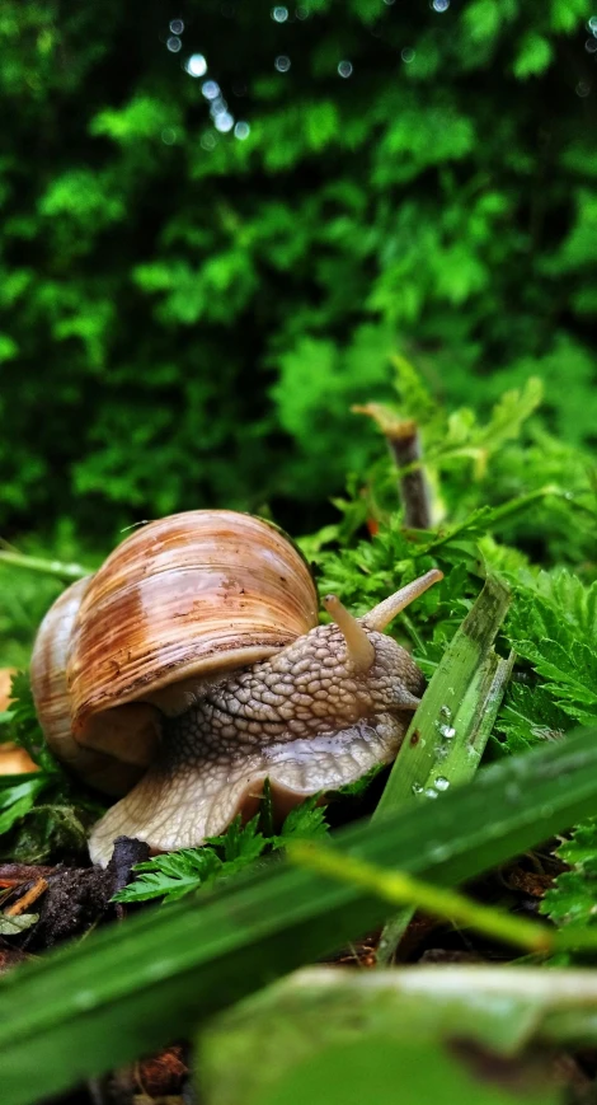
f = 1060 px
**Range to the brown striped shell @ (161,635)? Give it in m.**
0.130 m

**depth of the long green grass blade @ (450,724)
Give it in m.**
0.118 m

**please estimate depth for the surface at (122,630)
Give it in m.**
0.131 m

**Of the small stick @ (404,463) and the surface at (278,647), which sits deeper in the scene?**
the small stick @ (404,463)

